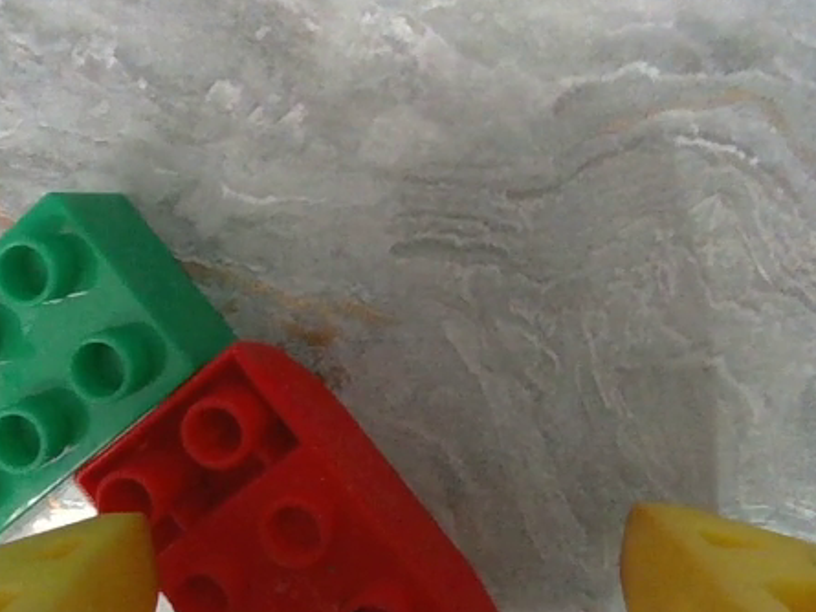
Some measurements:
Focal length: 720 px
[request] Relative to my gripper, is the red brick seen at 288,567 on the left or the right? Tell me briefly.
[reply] Left for the red brick seen at 288,567.
